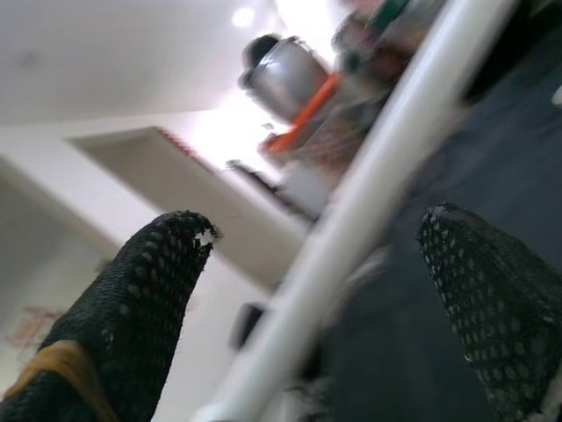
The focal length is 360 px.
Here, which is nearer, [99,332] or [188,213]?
[99,332]

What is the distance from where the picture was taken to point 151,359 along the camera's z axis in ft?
0.22

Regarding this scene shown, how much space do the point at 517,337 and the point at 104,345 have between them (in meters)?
0.07

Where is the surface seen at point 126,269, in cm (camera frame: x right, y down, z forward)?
(-2.9, 1.2, 6.6)

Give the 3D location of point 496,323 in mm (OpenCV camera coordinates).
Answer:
(40, 23, 68)

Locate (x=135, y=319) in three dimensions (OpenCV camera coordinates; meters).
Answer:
(-0.026, 0.020, 0.063)

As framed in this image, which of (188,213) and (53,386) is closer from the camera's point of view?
(53,386)

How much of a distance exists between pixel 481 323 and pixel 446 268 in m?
0.02

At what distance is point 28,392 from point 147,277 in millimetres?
24

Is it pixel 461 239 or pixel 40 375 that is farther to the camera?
pixel 461 239

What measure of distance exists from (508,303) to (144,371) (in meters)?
0.07

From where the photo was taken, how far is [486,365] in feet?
0.23

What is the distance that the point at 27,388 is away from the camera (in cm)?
5.0

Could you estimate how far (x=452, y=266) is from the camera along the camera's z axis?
85mm

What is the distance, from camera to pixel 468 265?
7.8cm

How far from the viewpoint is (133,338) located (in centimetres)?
6.2

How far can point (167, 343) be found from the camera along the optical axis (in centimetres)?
7.2

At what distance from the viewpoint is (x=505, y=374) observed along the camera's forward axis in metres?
0.07

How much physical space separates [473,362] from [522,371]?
1.2cm

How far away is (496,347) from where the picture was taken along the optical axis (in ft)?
0.22
